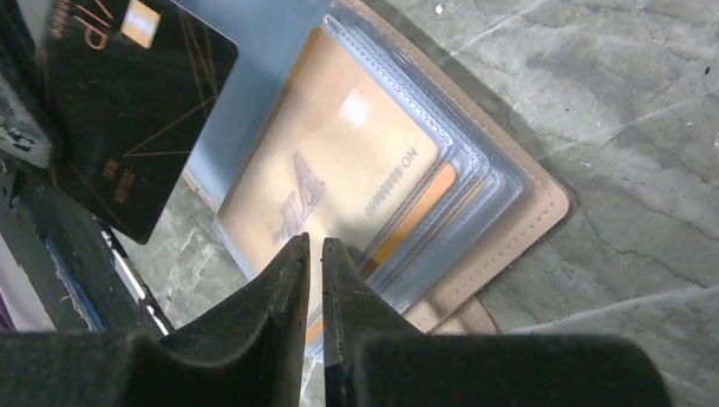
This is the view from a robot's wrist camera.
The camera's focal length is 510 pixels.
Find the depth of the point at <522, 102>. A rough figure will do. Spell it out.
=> Thirteen centimetres.
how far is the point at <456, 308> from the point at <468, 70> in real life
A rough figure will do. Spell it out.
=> Seven centimetres.
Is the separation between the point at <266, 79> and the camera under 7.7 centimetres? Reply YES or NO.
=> NO.
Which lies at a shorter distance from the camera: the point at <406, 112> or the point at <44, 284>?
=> The point at <406, 112>.
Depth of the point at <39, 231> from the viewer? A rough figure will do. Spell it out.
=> Thirty-three centimetres.
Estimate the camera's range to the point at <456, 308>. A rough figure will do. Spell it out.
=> Fifteen centimetres.
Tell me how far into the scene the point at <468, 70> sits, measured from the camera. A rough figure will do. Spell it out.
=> Fourteen centimetres.
